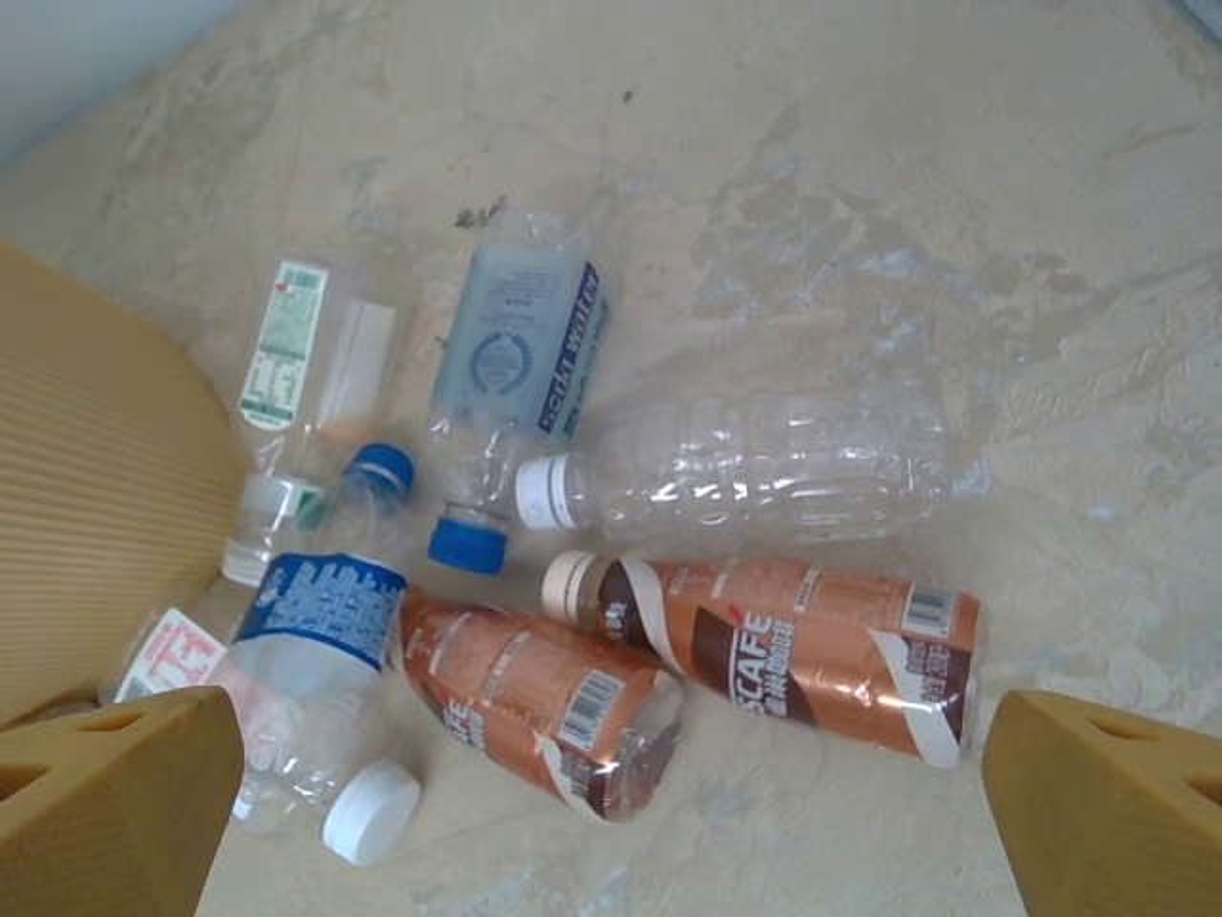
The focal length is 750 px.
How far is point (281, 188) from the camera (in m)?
0.46
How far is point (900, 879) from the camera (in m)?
0.27
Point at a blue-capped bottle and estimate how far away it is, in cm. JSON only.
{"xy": [510, 383], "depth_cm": 31.3}
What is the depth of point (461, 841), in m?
0.33
